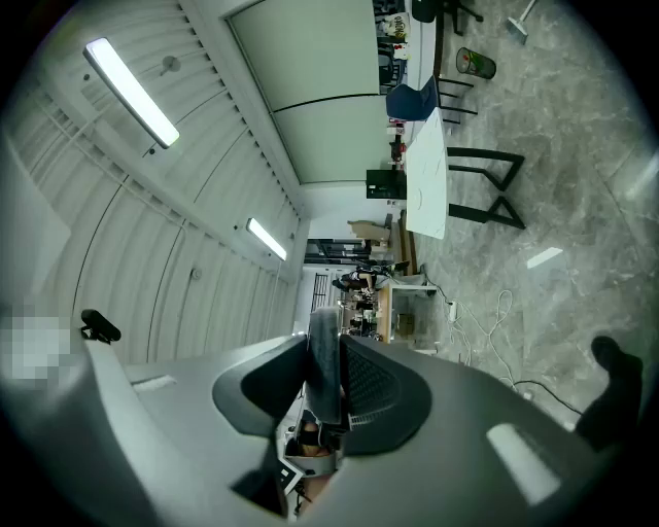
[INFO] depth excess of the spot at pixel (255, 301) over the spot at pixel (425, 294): 1.6 ft
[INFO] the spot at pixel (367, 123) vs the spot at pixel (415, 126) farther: The spot at pixel (367, 123)
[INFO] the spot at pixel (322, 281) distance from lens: 21.2 ft
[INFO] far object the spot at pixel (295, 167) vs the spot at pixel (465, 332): The spot at pixel (295, 167)
